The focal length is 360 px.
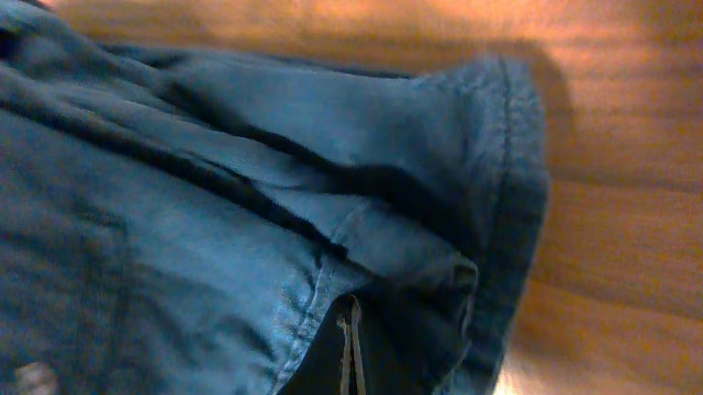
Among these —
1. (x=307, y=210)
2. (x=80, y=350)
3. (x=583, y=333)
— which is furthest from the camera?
(x=80, y=350)

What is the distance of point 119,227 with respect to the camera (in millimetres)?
144

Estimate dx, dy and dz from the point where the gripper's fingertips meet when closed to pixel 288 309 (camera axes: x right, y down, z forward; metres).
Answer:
(-0.020, 0.003, 0.022)

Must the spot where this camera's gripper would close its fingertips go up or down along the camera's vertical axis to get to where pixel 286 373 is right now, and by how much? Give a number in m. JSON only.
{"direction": "down", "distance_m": 0.024}

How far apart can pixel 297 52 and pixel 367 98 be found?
3.2 centimetres

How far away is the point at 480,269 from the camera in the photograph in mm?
99

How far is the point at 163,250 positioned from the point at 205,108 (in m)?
0.057

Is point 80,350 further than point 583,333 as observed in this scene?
Yes

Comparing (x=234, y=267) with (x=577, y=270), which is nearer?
(x=577, y=270)

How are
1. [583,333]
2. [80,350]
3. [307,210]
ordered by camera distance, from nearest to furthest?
[583,333]
[307,210]
[80,350]

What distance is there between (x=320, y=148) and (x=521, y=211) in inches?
2.44

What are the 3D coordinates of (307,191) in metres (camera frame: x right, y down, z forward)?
(-0.013, -0.001, 0.117)

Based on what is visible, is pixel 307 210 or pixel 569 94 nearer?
pixel 569 94

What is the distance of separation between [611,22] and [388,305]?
0.307 ft

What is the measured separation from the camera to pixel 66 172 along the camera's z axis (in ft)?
0.502

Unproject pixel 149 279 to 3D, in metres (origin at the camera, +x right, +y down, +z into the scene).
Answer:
(-0.078, 0.033, 0.139)

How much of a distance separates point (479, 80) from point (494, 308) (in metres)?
0.063

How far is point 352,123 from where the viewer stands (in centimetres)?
11.2

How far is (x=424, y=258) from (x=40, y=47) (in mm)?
194

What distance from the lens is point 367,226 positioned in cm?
10.7

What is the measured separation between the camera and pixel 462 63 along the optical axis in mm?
101

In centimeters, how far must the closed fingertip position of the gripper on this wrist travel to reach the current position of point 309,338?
2.5

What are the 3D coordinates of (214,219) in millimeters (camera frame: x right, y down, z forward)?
(-48, 9, 128)

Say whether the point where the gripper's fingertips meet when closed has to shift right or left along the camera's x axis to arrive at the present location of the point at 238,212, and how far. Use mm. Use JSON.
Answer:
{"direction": "left", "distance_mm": 38}

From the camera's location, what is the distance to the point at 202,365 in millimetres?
131

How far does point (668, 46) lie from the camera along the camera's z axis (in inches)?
3.33

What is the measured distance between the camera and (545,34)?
0.308 feet
